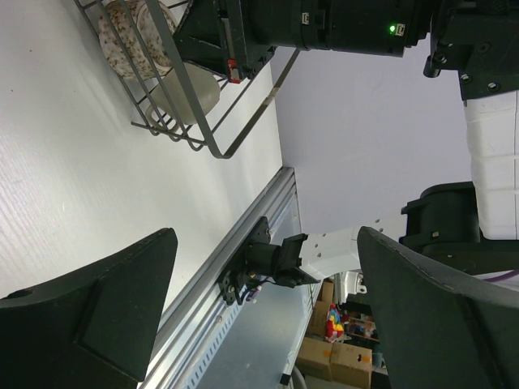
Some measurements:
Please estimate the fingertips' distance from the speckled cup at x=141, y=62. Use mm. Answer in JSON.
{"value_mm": 228}
